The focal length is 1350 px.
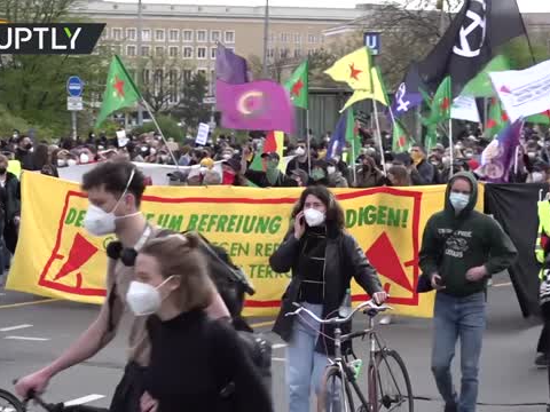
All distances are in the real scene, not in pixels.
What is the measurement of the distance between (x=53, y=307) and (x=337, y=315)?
7.71 m

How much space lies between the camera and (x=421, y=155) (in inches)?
805

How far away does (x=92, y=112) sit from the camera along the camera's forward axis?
5460 cm

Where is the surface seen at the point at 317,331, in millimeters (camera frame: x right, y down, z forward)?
(254, 743, 8012)

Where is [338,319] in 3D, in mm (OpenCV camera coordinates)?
(367, 659, 7814)

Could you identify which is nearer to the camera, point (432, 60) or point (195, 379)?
point (195, 379)

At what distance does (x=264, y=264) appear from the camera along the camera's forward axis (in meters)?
14.0

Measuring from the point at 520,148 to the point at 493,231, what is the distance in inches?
460

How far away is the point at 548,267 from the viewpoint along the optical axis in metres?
9.60

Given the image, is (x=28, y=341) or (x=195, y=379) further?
(x=28, y=341)

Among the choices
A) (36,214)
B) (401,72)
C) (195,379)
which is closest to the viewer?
(195,379)

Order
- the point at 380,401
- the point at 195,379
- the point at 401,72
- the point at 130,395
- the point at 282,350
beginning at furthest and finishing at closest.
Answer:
1. the point at 401,72
2. the point at 282,350
3. the point at 380,401
4. the point at 130,395
5. the point at 195,379

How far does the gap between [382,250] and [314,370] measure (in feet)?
18.3

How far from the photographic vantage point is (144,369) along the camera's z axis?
4457mm

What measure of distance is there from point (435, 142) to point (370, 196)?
13.7 meters

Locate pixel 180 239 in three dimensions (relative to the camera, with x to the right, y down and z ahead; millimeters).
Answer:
(-296, 106, 4255)

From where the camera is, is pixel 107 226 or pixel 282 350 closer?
pixel 107 226

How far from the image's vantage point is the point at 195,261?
4167 millimetres

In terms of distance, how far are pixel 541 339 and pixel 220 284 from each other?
678 cm

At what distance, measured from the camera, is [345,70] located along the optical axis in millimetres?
18732

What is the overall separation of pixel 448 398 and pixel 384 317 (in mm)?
5408

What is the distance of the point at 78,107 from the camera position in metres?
33.3

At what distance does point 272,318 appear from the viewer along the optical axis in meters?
14.0
